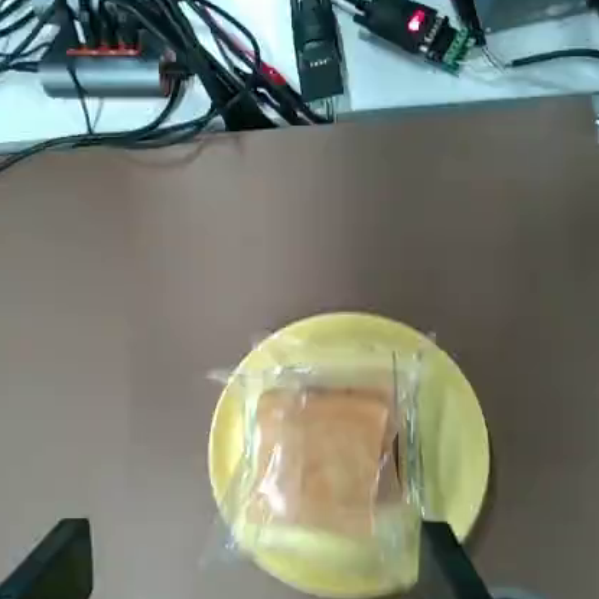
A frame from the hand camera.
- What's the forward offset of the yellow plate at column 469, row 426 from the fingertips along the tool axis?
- 218mm.
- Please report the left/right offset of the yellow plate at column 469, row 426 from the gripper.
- Right: 126mm.
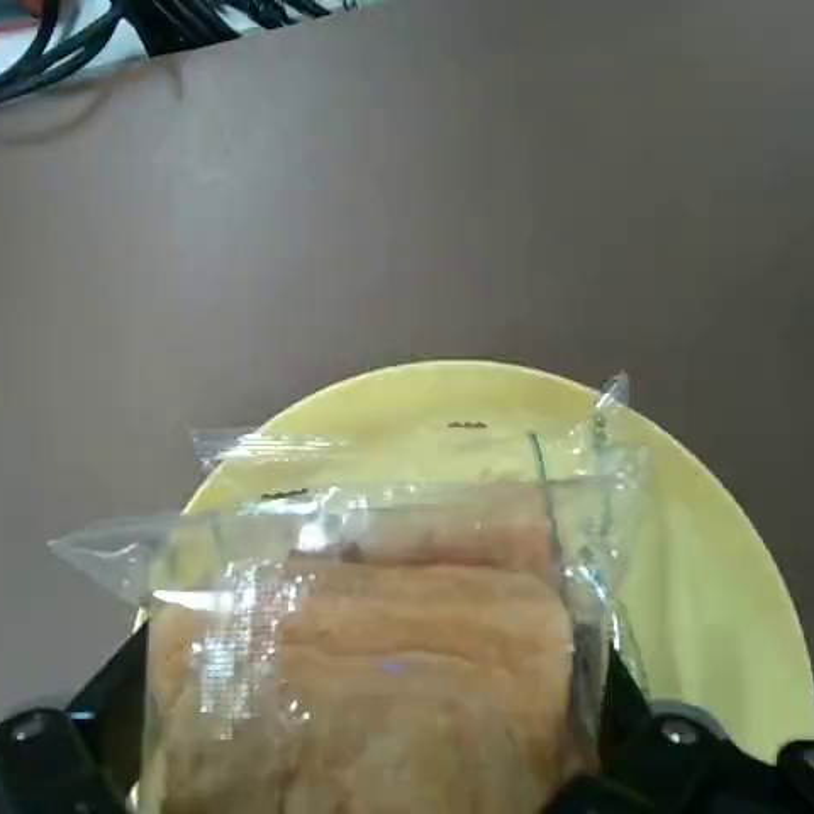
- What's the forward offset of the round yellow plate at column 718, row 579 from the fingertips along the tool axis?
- 28mm.
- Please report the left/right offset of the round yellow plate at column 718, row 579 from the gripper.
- Right: 92mm.
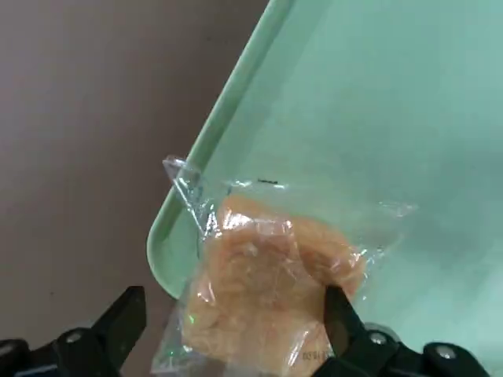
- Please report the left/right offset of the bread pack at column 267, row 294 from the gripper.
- Right: 15mm.
